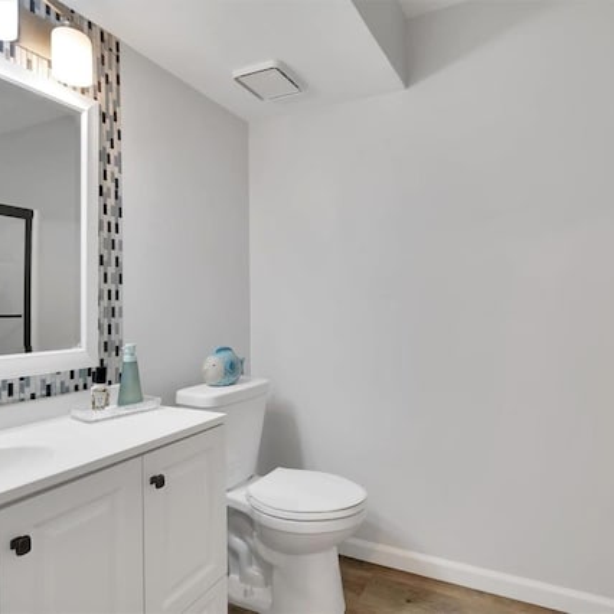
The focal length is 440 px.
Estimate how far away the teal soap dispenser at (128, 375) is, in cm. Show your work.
Opposite edges: (130, 343), (130, 405)
Physical size ≈ 21.0 cm
Size in the image = 405 − 343 = 62 px
Distance = focal length × physical size / size in the image = 440 × 21.0 / 62 = 149.0 cm
